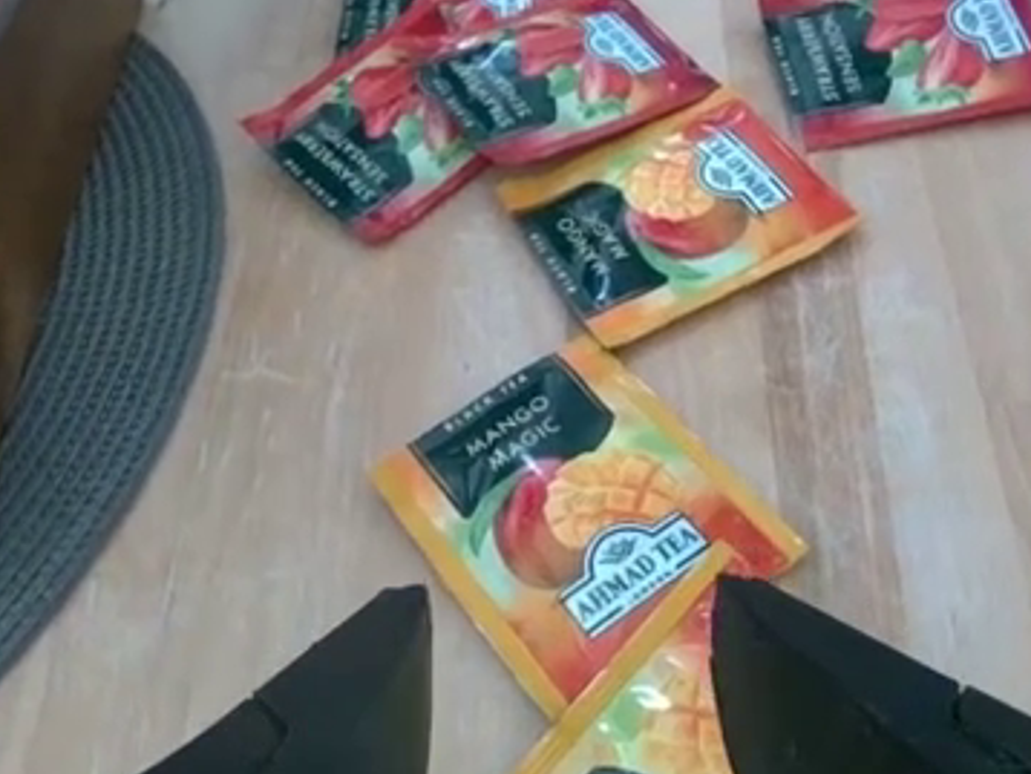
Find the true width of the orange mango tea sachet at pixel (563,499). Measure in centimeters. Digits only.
6.4
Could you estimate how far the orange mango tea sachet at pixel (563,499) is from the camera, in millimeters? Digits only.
208
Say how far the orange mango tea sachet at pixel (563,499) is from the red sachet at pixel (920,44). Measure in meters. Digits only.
0.171
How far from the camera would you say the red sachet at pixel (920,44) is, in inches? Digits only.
10.2
